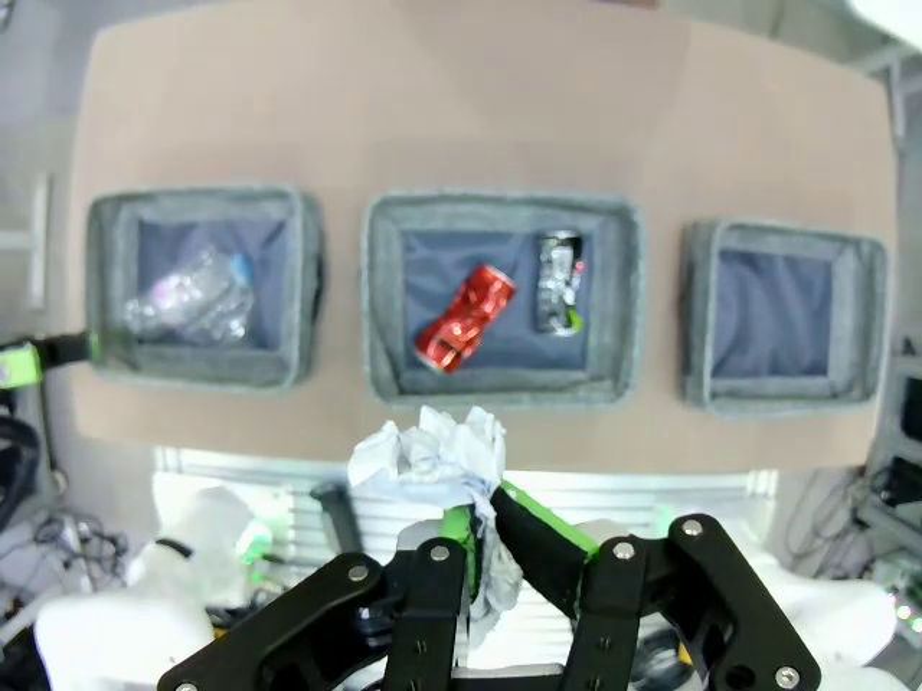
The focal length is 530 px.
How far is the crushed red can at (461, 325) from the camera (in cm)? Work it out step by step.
Physical size ≈ 12.4 cm
Opposite edges: (429, 364), (505, 274)
Size in the image = √((505 - 429)² + (364 - 274)²) = 118 px
Distance = focal length × physical size / size in the image = 530 × 12.4 / 118 = 55.7 cm
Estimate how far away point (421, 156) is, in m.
0.575
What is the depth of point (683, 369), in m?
0.604
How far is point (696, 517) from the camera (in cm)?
10.6
